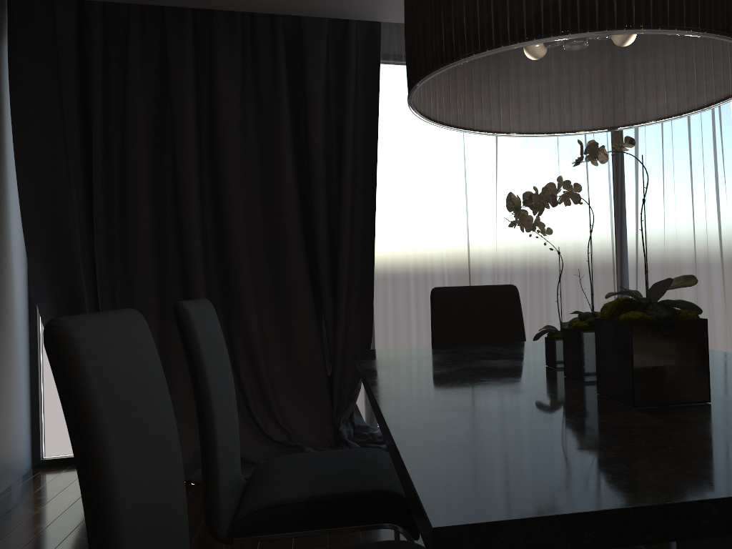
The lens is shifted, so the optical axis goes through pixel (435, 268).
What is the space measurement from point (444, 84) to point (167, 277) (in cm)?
271

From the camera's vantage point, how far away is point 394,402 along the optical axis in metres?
1.23

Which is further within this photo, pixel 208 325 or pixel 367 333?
pixel 367 333

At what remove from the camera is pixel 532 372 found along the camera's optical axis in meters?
1.54

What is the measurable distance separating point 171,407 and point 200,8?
3.23 m

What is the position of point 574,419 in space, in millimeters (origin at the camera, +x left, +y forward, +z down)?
(-228, 1029, 248)

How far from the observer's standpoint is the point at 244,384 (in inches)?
143

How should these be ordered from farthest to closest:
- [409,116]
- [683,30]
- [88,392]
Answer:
[409,116]
[683,30]
[88,392]

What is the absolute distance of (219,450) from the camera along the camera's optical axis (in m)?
1.50

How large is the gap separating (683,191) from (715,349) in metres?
1.22

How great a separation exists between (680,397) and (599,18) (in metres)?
0.68

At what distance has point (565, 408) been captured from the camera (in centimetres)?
112

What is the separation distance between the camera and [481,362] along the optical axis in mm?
1753

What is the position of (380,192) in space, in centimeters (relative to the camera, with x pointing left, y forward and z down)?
(35, 408, -49)

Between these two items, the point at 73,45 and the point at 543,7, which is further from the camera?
the point at 73,45

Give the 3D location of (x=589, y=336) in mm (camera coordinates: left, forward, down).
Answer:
(-336, 1369, 148)

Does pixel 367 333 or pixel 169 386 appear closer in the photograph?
pixel 169 386

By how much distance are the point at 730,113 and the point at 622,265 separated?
1508 millimetres

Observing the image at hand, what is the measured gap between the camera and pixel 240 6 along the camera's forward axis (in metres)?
3.39

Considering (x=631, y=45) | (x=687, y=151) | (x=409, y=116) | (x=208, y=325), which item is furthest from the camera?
(x=687, y=151)

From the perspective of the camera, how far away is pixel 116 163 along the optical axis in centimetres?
353

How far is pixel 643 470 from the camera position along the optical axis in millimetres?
755

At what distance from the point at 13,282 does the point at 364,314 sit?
6.27 feet
